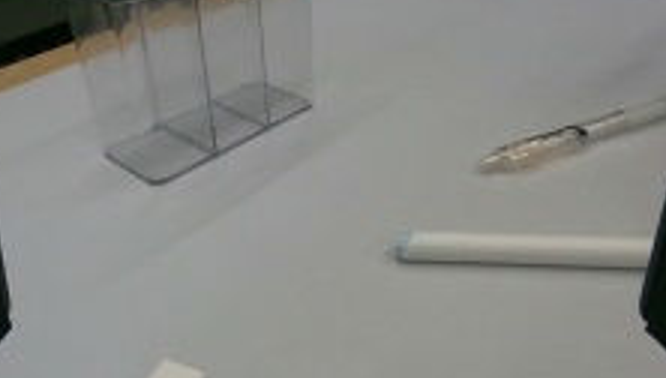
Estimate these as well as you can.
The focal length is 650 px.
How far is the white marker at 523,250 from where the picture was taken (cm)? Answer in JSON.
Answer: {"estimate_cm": 28.6}
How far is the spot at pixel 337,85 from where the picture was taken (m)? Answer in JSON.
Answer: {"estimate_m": 0.453}
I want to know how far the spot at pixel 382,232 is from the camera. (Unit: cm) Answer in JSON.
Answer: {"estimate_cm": 31.4}
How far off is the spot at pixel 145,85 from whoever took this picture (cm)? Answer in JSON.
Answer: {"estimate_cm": 32.5}
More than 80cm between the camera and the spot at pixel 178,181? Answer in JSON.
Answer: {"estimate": false}
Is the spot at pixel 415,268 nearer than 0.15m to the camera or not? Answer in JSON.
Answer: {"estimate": false}
